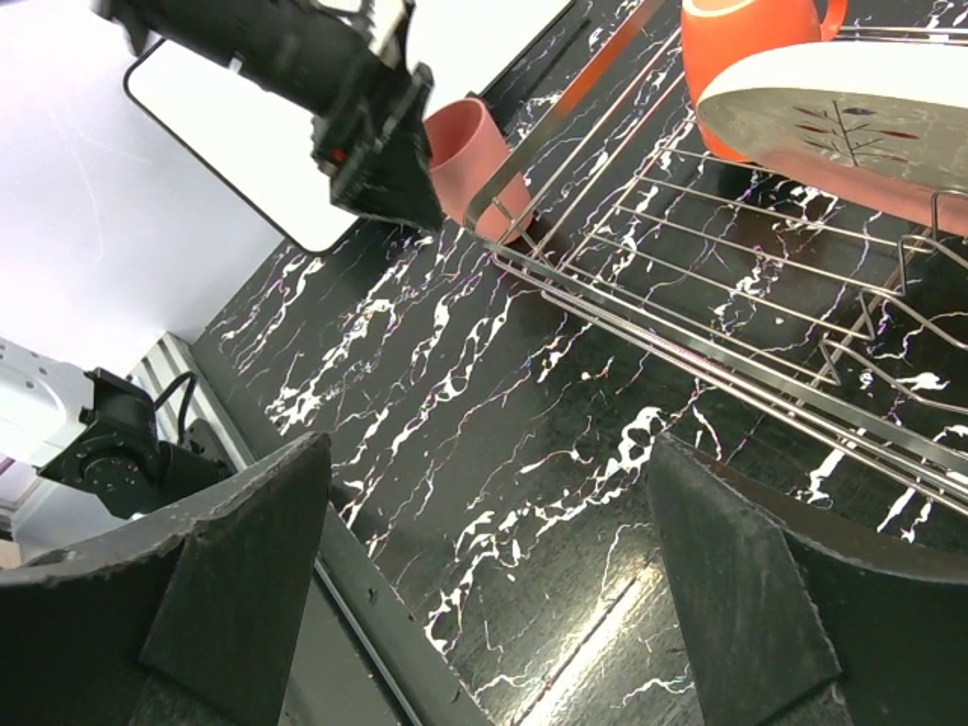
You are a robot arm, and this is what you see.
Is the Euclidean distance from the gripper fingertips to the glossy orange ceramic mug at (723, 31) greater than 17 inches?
no

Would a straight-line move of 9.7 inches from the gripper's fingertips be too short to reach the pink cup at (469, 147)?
yes

